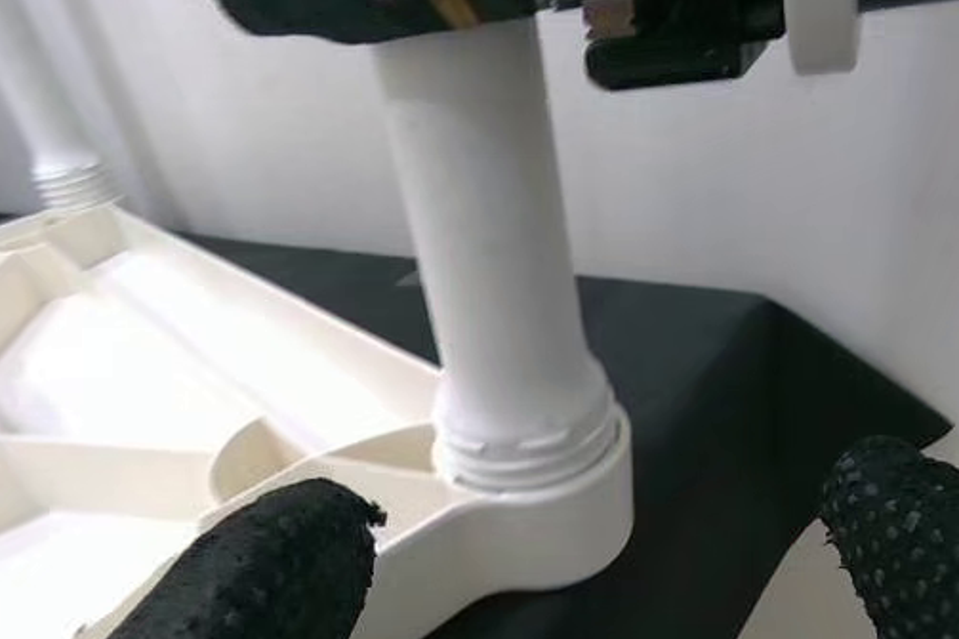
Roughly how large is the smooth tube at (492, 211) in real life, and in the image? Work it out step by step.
Actual size ≈ 10.8 cm
Endpoints: (464, 31), (535, 487)
Size in the image = √((535 − 464)² + (487 − 31)²) = 461 px
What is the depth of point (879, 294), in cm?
35.9
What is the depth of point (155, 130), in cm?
65.0
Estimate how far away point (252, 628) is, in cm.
6.8
